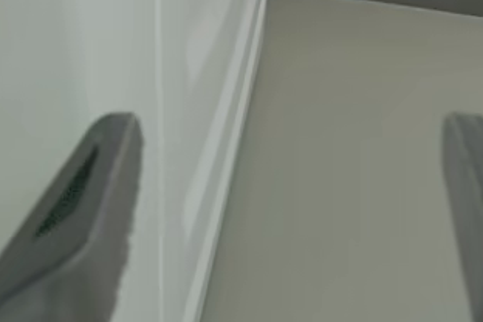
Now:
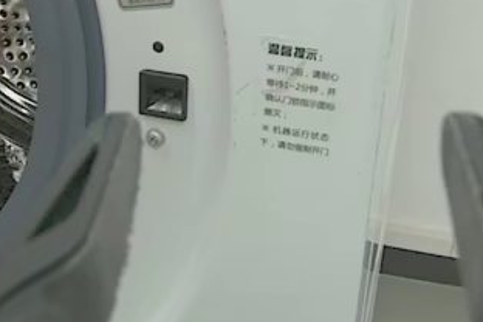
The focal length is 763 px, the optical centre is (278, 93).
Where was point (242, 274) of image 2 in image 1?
out of view
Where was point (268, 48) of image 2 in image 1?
out of view
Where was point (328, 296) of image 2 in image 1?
out of view
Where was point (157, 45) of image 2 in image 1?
out of view
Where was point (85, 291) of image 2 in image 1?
on the gripper
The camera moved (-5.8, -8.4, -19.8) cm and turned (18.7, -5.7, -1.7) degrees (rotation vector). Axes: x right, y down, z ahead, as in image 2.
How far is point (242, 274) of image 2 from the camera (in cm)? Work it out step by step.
Match in image 1: out of view, so can't triangulate
Depth by eye ≈ 35.0 cm
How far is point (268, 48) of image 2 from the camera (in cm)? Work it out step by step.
Match in image 1: out of view, so can't triangulate
Depth by eye ≈ 30.6 cm
